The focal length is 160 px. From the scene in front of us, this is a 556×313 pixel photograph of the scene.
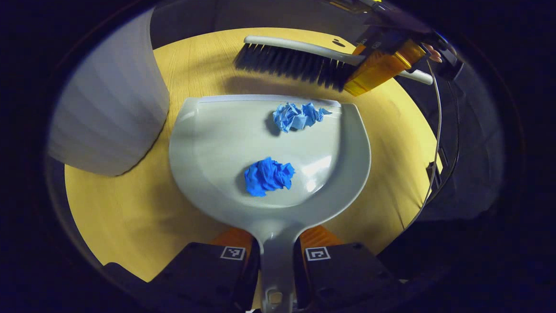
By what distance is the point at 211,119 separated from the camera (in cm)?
13.9

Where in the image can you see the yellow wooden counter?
(128, 216)

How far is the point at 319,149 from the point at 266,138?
2.13 inches

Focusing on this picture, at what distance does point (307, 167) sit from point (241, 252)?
0.337ft

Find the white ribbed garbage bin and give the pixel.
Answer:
[109,115]

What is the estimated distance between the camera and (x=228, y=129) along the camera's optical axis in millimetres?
140

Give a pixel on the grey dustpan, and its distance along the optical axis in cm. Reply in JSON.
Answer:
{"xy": [218, 144], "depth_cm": 13.7}

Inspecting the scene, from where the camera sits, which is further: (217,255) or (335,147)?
(335,147)

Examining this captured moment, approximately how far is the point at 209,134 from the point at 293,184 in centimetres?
9.7

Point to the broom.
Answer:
(295, 57)

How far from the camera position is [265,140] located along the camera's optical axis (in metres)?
0.144

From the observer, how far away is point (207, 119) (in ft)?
0.455

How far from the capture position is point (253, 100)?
0.147m

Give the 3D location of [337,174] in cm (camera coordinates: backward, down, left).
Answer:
(-14.5, 2.0, -6.0)

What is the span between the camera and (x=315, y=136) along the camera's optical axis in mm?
153

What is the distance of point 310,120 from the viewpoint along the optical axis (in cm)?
14.5

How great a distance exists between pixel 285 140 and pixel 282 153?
0.014 metres

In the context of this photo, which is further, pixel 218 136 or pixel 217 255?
pixel 218 136

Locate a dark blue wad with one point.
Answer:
(268,176)

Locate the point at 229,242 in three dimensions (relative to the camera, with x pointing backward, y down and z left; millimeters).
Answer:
(-85, 67, 33)

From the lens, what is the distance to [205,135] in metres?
0.136

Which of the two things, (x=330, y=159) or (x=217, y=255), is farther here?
(x=330, y=159)

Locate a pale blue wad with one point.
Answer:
(297,116)
